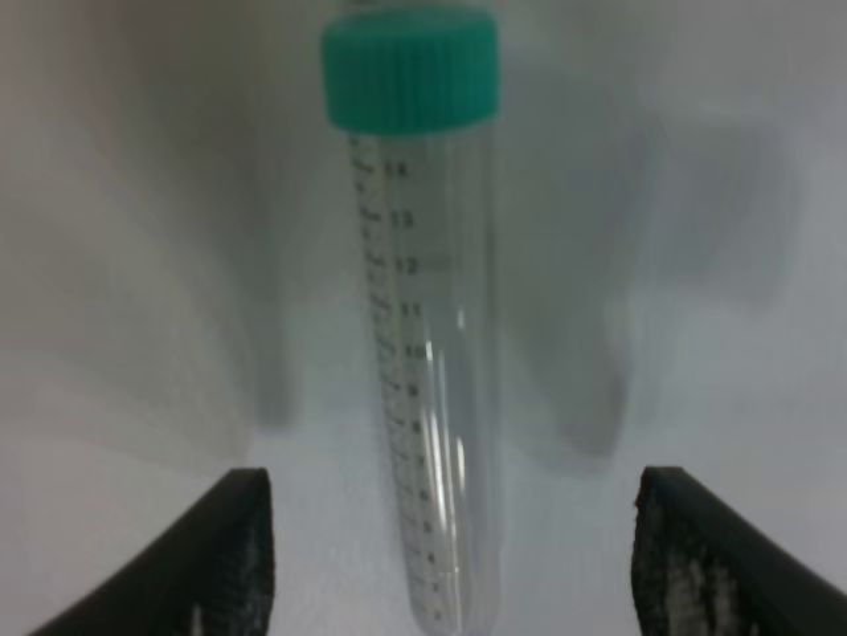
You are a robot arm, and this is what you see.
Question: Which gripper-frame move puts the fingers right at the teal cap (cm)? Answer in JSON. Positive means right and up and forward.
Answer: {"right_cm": -0.6, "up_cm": 6.5, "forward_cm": 0.6}

